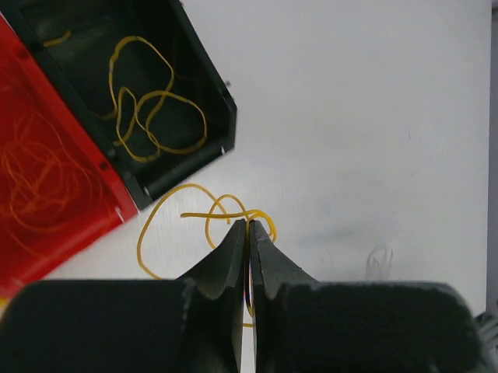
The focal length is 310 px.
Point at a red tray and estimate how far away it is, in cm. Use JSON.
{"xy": [64, 197], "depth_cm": 25.1}
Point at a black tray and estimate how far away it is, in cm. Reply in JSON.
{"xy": [75, 64], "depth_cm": 27.9}
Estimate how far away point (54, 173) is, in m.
0.25
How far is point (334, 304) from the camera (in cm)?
3.2
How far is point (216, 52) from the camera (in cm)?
35.3
